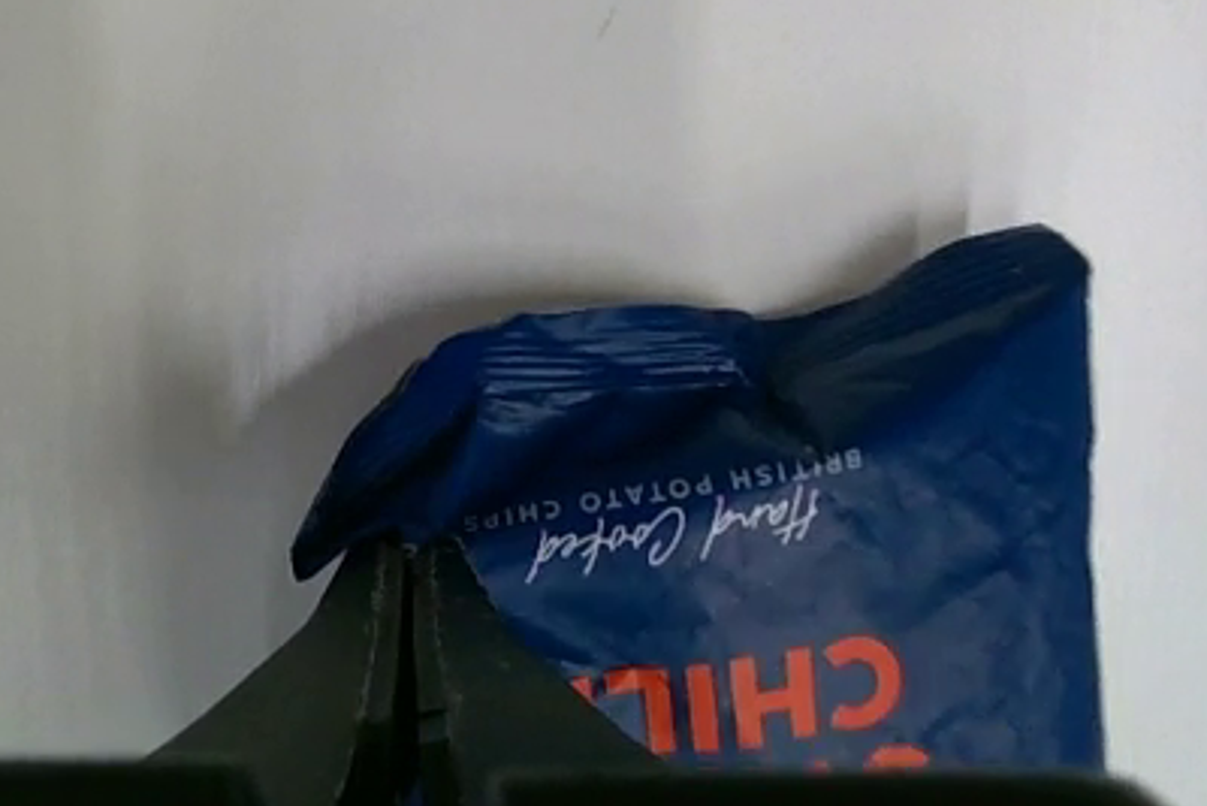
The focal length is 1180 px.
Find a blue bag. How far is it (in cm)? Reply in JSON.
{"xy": [786, 541], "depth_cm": 15.4}
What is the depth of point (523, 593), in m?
0.147
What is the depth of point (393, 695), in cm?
9.5
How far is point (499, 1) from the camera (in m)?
0.167
